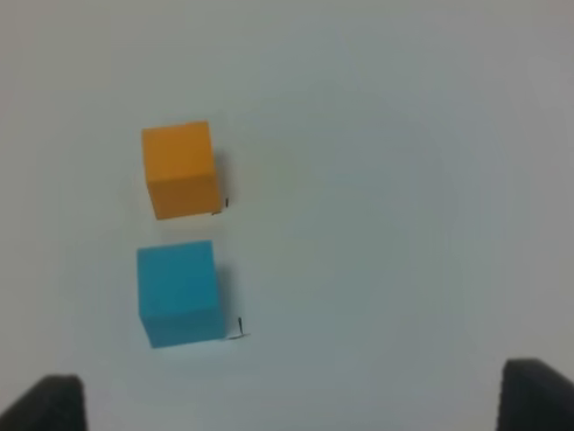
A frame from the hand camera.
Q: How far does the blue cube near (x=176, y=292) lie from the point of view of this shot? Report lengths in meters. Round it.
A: 0.36 m
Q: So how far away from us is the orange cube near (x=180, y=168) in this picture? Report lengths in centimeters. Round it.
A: 40 cm
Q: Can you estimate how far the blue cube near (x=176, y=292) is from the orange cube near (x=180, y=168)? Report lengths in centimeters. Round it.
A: 8 cm
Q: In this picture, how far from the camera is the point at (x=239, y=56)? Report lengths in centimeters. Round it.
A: 52 cm
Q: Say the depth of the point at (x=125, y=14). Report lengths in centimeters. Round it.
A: 54 cm
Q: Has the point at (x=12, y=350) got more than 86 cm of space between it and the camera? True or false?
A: False
